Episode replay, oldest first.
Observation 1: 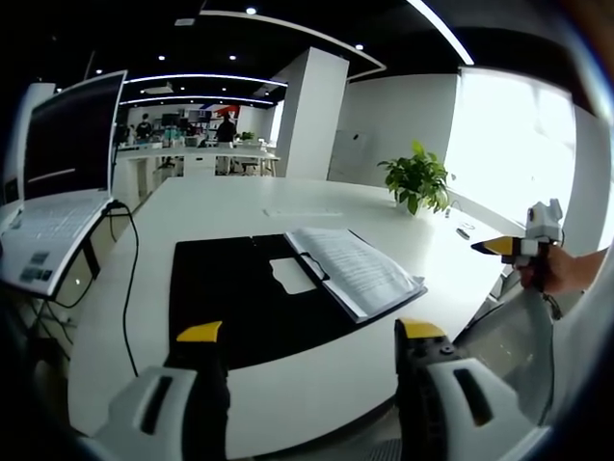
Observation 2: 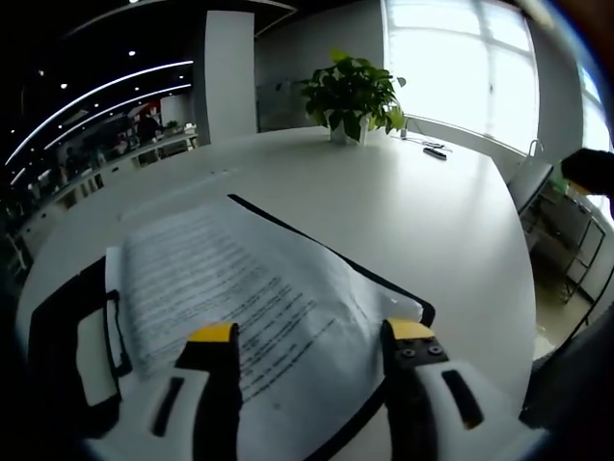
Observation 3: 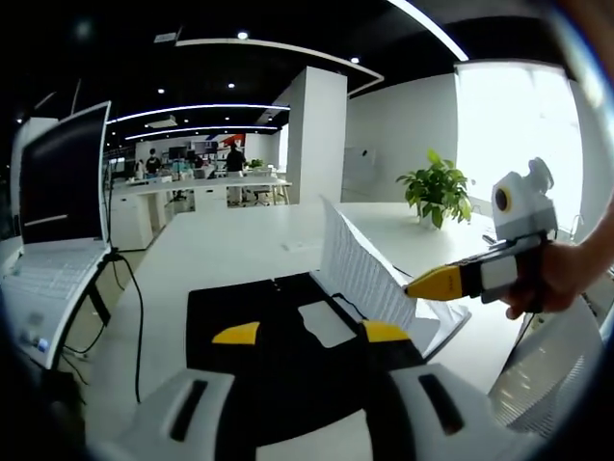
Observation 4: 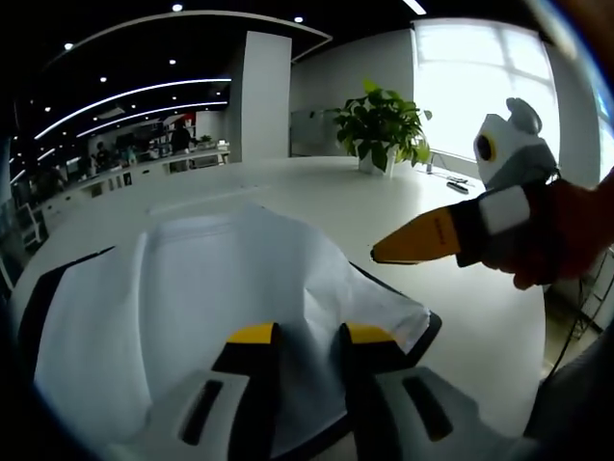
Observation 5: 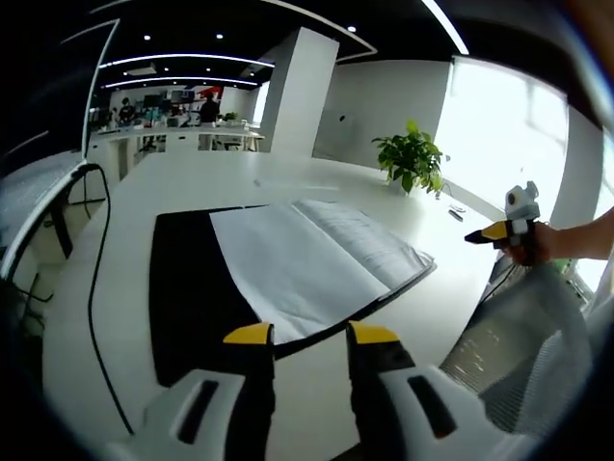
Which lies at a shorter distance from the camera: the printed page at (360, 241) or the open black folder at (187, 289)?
the open black folder

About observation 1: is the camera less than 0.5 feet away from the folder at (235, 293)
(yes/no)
no

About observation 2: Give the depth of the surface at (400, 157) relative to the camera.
1.8 feet

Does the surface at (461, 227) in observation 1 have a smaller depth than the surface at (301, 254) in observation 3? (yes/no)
no

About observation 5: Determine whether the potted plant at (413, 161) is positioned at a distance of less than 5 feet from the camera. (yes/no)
yes

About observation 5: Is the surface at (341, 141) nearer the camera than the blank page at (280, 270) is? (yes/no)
no

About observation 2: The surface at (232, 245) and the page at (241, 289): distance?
0.2 feet

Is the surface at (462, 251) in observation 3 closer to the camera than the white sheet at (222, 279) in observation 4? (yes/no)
no

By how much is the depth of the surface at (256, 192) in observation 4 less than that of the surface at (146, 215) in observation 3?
5.3 feet

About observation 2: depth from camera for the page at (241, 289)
0.5 feet

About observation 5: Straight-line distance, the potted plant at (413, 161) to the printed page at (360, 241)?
2.3 feet

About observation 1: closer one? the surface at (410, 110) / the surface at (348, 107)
the surface at (410, 110)

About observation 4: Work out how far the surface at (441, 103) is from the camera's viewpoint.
5.1 feet

